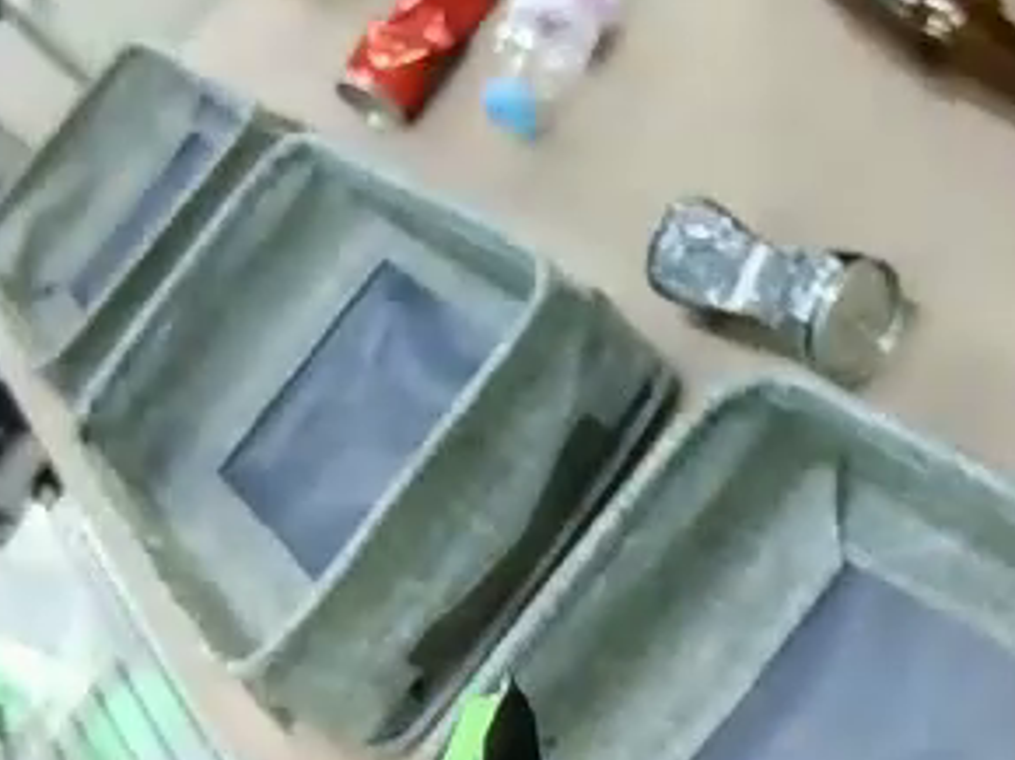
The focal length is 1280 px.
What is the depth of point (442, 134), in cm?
76.6
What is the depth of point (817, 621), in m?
0.458
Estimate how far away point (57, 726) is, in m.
0.877
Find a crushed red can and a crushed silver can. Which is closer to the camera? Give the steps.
Crushed red can: pixel (414, 33), depth: about 77.2 cm
Crushed silver can: pixel (768, 281), depth: about 50.8 cm
Depths: 50.8 < 77.2
Closer: crushed silver can
